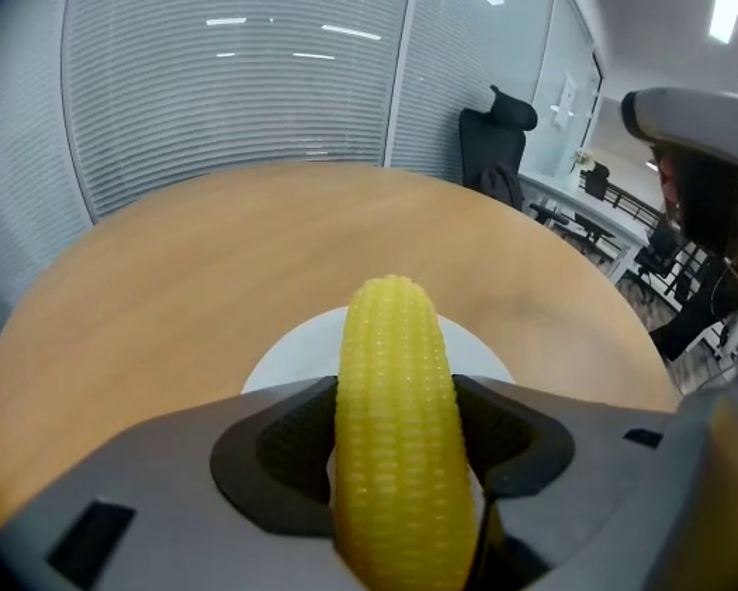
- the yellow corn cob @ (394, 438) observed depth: 70 mm
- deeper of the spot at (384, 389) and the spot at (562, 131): the spot at (562, 131)
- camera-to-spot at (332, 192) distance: 363 mm
